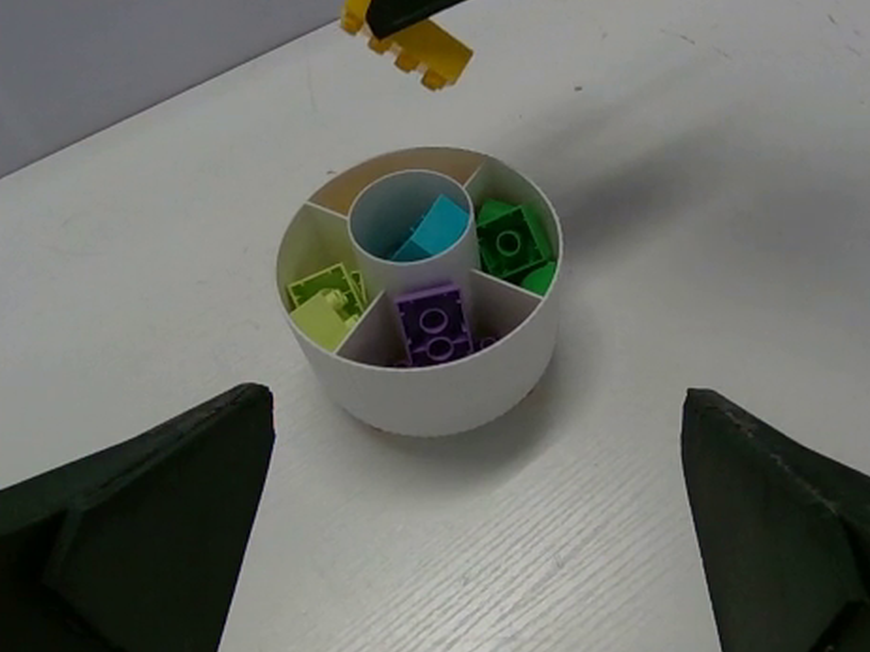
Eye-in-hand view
Operator: Using the wrist camera's axes, express the position of the purple lego near column 435, row 334 relative to the green lego near column 516, row 245 as left/right, up/down and forward/back distances. (Unit: cm) Roughly is fine.
Robot: Left: 4 cm, down: 5 cm, back: 5 cm.
Operator: Does the purple lego near column 435, row 334 stay within the width that fits between gripper fingers opened to 6.4 cm? (Y/N)
Robot: Y.
